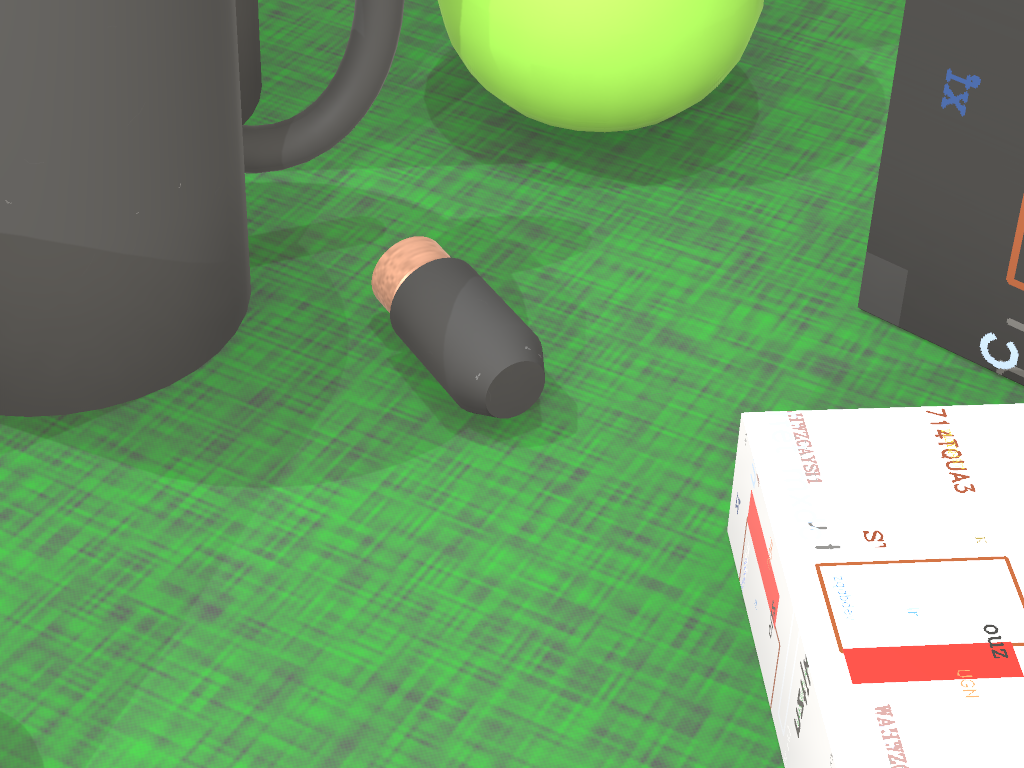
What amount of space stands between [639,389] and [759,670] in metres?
0.08

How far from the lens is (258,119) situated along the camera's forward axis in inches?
20.32

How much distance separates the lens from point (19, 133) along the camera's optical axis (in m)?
0.39

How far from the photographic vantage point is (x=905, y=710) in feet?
1.09

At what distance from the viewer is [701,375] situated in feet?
1.46

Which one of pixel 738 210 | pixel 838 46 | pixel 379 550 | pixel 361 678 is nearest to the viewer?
pixel 361 678

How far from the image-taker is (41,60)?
38.1 centimetres

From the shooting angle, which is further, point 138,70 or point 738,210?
point 738,210

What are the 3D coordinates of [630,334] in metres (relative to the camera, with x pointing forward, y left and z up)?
(0.454, -0.024, 0.010)

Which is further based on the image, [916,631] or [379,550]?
[379,550]

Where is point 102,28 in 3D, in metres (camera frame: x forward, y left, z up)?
(0.382, 0.071, 0.062)

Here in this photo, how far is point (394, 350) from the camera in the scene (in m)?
0.45

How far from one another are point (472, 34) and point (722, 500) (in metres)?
0.13

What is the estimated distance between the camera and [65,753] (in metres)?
0.36

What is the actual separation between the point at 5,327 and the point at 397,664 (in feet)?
0.34

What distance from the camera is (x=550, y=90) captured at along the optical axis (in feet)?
1.59

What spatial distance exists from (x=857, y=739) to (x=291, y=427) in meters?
0.14
